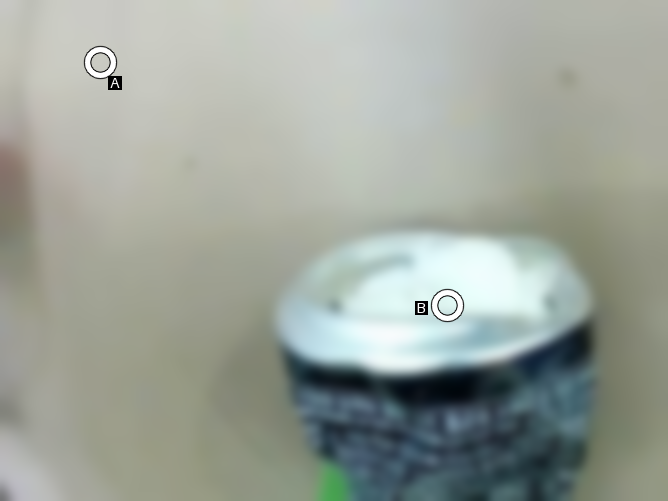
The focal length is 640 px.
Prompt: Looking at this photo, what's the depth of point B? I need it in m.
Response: 0.103 m

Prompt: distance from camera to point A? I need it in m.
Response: 0.144 m

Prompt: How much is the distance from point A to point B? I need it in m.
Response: 0.101 m

